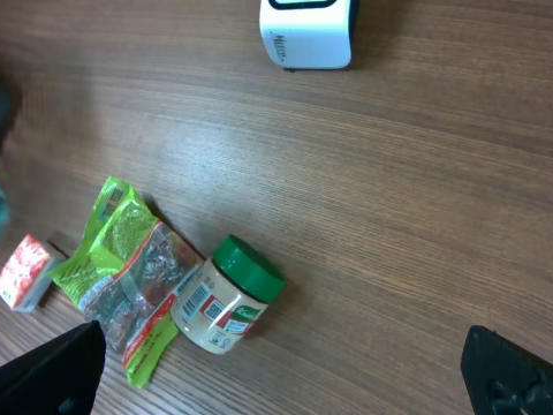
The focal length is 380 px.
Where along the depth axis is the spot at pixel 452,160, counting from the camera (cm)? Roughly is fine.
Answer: 33 centimeters
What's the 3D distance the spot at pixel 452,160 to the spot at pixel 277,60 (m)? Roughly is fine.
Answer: 0.21 meters
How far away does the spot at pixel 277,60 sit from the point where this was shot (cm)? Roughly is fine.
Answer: 40 centimeters
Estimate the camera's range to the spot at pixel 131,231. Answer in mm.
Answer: 403 millimeters
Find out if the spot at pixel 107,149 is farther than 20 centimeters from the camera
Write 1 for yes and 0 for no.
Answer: 1
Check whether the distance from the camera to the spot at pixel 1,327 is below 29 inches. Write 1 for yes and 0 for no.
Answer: 1
